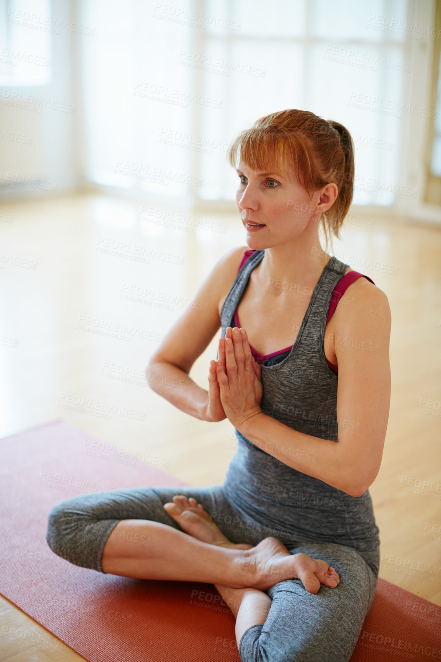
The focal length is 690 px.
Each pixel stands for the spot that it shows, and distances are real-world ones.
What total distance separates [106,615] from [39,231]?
4.47 meters

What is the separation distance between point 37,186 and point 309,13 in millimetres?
3202

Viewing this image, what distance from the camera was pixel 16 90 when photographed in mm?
6797

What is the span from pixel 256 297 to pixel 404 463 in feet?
3.45

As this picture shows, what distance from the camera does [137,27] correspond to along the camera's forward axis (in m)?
6.80

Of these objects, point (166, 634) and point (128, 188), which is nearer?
point (166, 634)

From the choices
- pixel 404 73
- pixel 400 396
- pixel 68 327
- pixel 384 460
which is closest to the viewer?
pixel 384 460

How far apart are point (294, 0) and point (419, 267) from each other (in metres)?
3.02

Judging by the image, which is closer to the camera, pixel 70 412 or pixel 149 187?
pixel 70 412

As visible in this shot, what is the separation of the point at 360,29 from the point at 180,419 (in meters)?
4.93

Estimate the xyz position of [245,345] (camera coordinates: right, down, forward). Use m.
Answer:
(0.05, 0.03, 1.46)

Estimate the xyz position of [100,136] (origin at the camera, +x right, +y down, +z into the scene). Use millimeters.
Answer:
(-1307, -2125, 7504)

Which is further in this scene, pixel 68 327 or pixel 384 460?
pixel 68 327

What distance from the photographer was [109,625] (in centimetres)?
153

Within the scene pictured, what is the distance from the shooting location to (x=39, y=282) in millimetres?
4312

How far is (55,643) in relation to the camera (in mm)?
1471

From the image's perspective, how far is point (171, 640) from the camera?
58.4 inches

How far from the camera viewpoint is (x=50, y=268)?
4.61 meters

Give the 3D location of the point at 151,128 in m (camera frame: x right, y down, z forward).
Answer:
(-0.71, -2.06, 7.02)

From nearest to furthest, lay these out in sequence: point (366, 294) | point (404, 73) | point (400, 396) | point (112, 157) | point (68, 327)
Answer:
point (366, 294) < point (400, 396) < point (68, 327) < point (404, 73) < point (112, 157)

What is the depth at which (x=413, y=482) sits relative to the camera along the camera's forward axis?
2.22 m

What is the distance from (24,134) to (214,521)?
20.2 ft

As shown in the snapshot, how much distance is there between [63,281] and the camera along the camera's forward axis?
4.35 m
